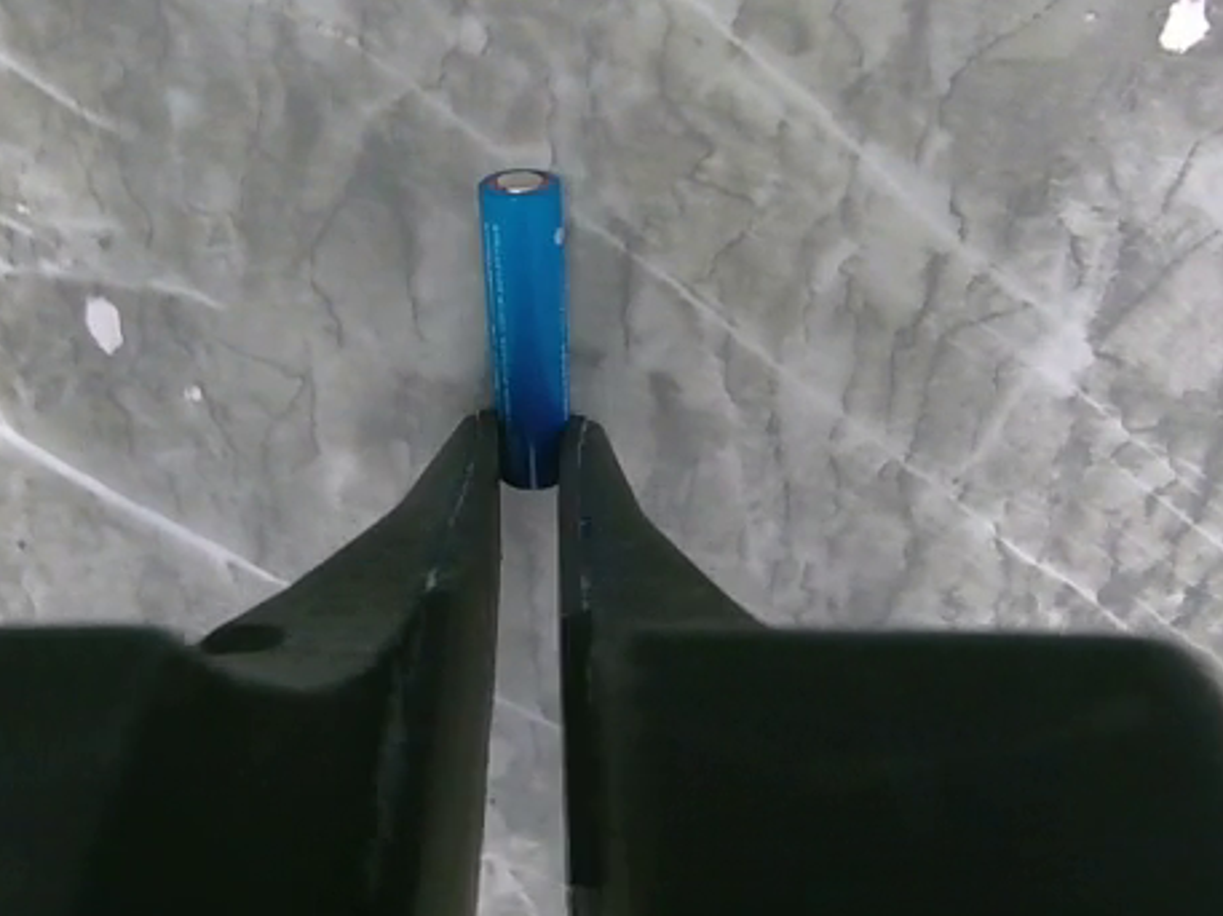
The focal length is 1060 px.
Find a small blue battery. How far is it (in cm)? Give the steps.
Pixel: (523, 215)
Endpoints: (488, 331), (565, 327)
Span in the image = √((565 - 488)² + (331 - 327)²) = 77 px
Physical span ≈ 1.0 cm
Distance from the camera = focal length · physical span / span in the image = 1060 · 1.0 / 77 = 13.8 cm
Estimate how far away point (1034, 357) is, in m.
0.144
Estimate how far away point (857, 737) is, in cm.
3.1
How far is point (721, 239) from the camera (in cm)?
13.7
